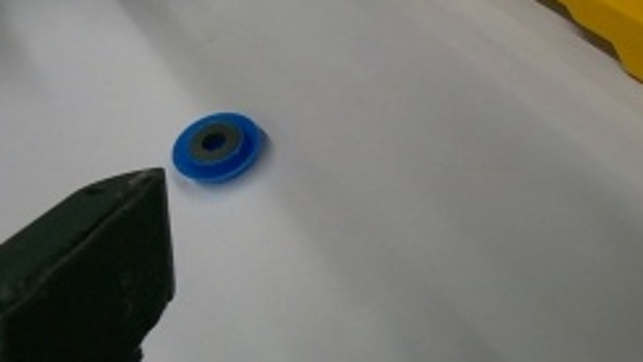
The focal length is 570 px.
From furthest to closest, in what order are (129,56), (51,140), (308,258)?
(129,56) > (51,140) > (308,258)

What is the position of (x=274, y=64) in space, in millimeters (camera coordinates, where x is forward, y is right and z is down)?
(226, -18, -46)

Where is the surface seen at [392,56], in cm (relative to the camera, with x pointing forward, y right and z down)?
(21.7, 2.8, -4.8)

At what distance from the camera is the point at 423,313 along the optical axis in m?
0.15

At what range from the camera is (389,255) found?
16.7 cm

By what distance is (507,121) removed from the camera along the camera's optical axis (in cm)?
18.8

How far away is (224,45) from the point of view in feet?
0.78

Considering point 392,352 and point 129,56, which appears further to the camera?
point 129,56

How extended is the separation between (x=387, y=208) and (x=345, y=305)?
0.03 meters

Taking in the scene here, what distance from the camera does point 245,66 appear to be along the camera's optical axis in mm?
228

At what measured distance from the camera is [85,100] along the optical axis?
232 millimetres

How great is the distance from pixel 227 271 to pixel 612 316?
0.11 metres

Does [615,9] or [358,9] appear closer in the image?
[615,9]

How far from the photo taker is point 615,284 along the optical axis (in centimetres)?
14.8

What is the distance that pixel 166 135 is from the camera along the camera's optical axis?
21.3 centimetres

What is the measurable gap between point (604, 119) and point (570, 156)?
0.069ft

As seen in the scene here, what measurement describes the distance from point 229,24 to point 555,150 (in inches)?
5.73

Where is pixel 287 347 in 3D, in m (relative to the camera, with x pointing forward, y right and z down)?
(0.156, -0.008, 0.044)

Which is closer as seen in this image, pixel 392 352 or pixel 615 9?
pixel 392 352

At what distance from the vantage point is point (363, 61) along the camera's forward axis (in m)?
0.22

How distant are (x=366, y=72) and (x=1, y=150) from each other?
13.7cm

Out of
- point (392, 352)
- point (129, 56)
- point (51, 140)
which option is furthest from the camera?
point (129, 56)

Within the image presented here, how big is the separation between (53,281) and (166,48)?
0.636 ft
